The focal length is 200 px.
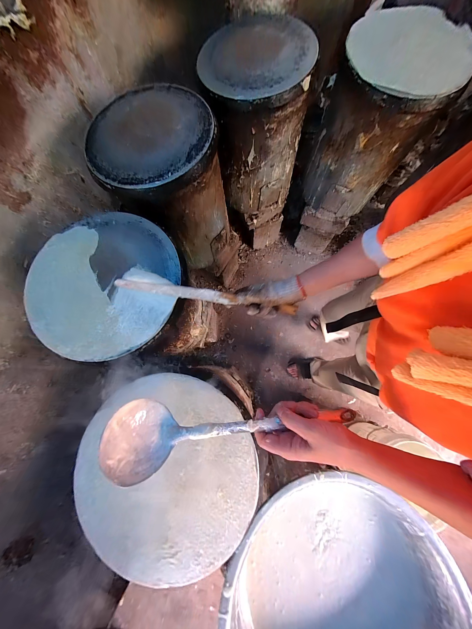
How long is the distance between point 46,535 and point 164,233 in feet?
3.178

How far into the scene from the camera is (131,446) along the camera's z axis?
0.263 metres

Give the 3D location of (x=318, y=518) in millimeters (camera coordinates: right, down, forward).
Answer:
(233, 573, 563)

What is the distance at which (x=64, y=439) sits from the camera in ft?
2.793

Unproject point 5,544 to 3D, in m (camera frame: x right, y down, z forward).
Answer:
(-0.625, 0.622, 0.543)

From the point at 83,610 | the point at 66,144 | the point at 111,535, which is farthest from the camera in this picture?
the point at 66,144

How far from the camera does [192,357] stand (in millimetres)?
1215

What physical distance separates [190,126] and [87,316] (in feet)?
1.882

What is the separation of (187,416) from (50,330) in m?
0.371

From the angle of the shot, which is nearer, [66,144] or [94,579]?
[94,579]

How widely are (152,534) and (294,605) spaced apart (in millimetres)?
474

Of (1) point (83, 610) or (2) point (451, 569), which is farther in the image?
(2) point (451, 569)

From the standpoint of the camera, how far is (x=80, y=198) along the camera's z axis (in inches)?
31.67

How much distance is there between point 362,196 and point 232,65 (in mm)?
694

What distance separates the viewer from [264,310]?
0.440m

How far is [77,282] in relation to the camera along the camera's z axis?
1.548ft

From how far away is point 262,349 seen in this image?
1.255 m

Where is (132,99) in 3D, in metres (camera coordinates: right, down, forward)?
(-0.299, -0.620, 0.579)

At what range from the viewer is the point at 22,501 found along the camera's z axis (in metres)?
0.637

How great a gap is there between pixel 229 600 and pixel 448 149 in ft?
4.702

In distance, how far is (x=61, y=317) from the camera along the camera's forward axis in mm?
462

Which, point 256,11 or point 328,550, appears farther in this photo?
point 256,11

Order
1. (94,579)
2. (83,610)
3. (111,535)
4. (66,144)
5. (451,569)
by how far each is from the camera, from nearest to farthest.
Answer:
(83,610) → (94,579) → (111,535) → (451,569) → (66,144)
